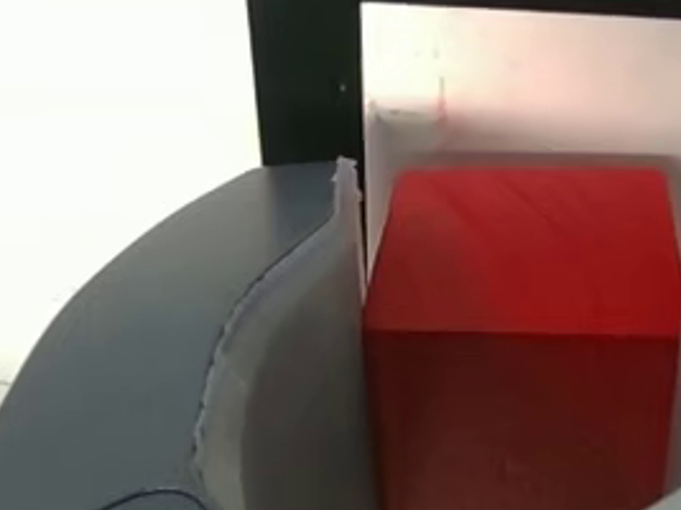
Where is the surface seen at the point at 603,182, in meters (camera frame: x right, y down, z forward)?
(0.037, -0.010, 0.141)

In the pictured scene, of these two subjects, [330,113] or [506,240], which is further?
[330,113]

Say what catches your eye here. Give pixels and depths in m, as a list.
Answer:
- red cube (524, 342): 0.118 m

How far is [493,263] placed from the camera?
128mm

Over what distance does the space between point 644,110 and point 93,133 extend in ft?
0.306

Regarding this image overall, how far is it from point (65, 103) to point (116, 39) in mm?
17

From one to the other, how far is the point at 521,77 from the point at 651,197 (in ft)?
0.095

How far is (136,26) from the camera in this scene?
0.531 feet

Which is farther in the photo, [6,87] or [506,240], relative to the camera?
[6,87]

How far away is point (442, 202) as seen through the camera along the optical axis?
14.0 cm

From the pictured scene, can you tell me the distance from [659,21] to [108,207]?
10.2 cm

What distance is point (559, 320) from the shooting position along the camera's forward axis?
0.389 ft

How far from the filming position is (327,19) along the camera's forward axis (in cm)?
15.4

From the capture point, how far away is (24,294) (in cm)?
20.3

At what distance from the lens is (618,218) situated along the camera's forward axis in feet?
0.438

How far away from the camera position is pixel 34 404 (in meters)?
0.086

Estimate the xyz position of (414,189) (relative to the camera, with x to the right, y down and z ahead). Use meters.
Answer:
(0.011, -0.009, 0.143)
